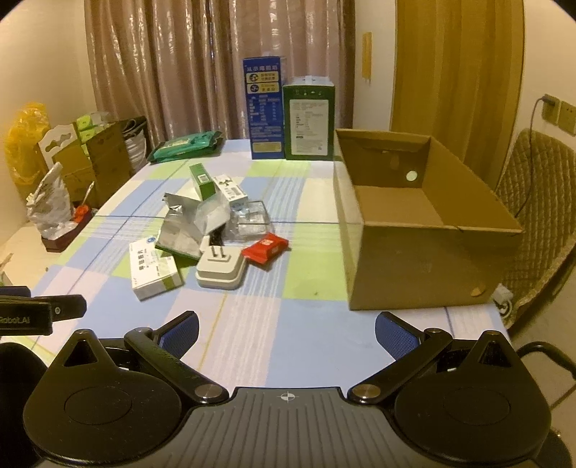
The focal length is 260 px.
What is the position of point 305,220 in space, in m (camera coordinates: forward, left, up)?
(0.482, -0.034, 0.050)

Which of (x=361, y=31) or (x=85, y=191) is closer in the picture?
(x=361, y=31)

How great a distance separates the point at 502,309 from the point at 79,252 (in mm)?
1126

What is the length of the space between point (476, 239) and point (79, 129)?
1.827 metres

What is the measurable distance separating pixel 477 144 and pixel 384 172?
54.8 centimetres

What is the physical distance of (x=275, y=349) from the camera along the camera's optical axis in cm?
29.1

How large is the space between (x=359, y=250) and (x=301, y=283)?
0.125 metres

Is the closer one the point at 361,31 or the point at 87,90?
the point at 361,31

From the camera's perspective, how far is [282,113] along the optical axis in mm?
614

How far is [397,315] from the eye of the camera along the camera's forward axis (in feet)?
1.029

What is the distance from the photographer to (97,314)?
1.063 ft

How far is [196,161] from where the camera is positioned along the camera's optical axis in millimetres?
724

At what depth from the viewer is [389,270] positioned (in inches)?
10.87

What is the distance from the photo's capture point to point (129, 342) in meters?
0.076

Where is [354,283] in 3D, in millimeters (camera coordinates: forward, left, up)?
(294, -77, -38)

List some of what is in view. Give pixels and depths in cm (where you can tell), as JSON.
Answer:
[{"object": "clear plastic tray", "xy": [252, 218]}, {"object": "white plug adapter", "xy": [220, 268], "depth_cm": 35.6}, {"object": "dark green carton", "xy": [309, 121], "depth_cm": 61.3}, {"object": "blue carton", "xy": [265, 108], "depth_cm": 60.9}, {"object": "chair", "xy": [540, 216]}, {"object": "green wipes pack", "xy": [187, 146], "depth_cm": 72.1}]

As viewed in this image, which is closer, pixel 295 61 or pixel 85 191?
pixel 85 191

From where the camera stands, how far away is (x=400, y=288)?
294mm
